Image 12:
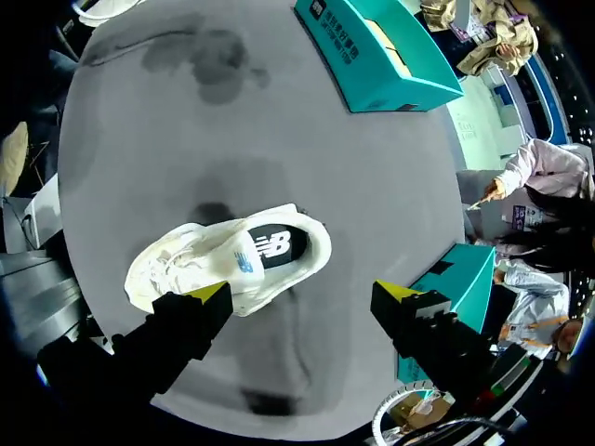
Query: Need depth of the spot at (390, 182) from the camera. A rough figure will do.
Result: Roughly 366 millimetres.
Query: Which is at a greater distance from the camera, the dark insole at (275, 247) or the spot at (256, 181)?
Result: I think the spot at (256, 181).
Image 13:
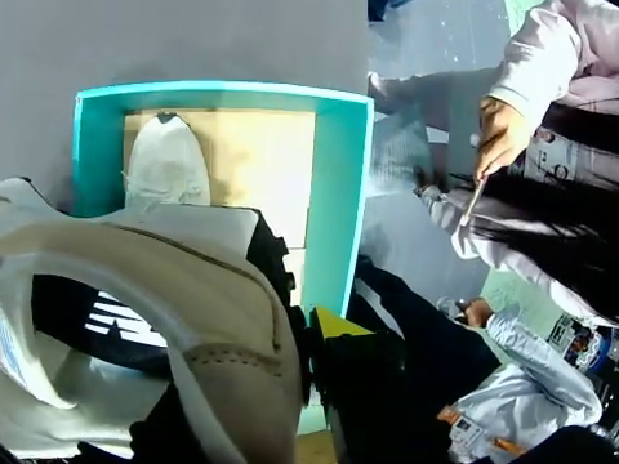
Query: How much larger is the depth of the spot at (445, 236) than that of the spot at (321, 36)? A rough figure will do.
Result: 1350 millimetres behind.
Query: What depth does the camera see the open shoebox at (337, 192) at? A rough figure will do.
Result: Maybe 333 millimetres.
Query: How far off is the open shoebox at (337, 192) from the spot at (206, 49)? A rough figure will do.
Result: roughly 268 millimetres
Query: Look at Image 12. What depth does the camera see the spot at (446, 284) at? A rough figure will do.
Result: Estimated at 327 millimetres.
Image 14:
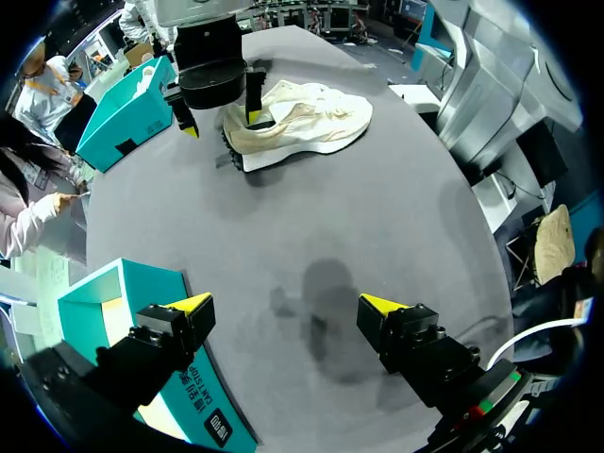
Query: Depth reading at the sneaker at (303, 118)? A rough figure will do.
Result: Roughly 275 millimetres.
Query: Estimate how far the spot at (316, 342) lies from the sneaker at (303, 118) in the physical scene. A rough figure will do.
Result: My estimate is 337 millimetres.
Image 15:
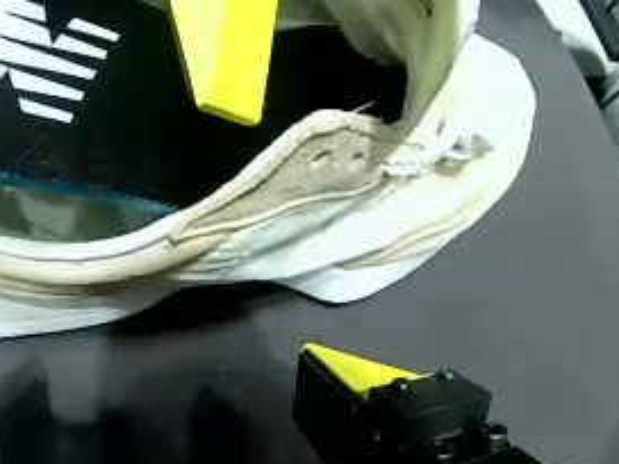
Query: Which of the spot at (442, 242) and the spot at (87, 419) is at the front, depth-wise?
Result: The spot at (87, 419), it seems.
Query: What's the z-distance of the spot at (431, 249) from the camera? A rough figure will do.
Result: Depth: 201 millimetres.
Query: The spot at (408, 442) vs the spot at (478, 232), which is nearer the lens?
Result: Pretty sure it's the spot at (408, 442).
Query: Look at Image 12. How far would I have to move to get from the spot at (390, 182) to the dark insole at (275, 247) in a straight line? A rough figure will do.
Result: It comes to 267 millimetres.
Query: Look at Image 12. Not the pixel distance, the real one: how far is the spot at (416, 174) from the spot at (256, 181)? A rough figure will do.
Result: approx 354 millimetres
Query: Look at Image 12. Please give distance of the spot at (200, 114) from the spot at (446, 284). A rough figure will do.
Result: Roughly 577 millimetres in a straight line.
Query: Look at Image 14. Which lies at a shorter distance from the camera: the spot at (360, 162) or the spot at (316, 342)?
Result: Looks like the spot at (316, 342).
